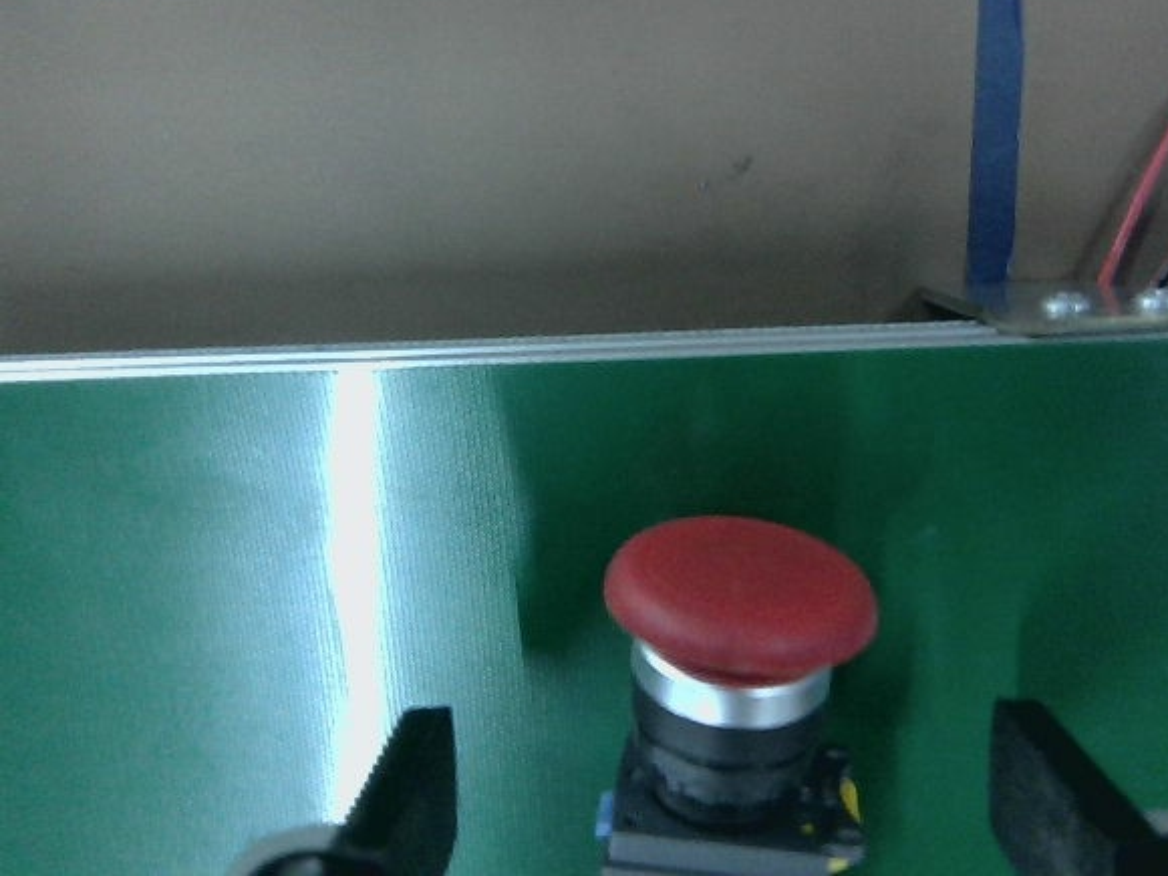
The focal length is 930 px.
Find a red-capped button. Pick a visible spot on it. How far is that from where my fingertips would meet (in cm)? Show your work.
Where the fingertips would meet: pixel (719, 736), depth ≈ 16.0 cm
Red-capped button: pixel (750, 603), depth ≈ 13.1 cm
Forward = object depth − fingertip depth = 13.1 − 16.0 = -2.9 cm
Right of the fingertips ≈ 0.2 cm
Down from the fingertips ≈ -3.0 cm
Straight-line distance = √(forward² + right² + down²) = √((-2.9)² + 0.2² + (-3.0)²) = 4.2 cm
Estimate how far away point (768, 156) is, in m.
0.207
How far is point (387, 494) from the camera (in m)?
0.157
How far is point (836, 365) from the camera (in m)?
0.146
